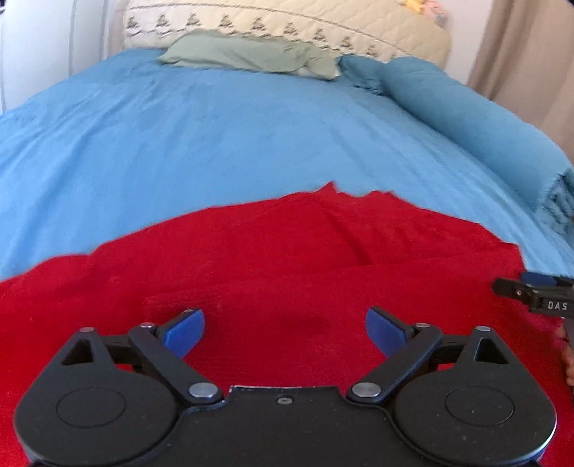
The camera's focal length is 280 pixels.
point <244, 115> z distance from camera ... 41.5 cm.
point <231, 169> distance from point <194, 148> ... 6.2 cm.
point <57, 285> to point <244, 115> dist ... 37.2 cm.
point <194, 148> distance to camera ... 29.9 cm.
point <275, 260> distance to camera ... 18.6 cm.
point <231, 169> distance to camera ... 28.1 cm.
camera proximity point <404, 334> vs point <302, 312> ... Point <404, 334>.
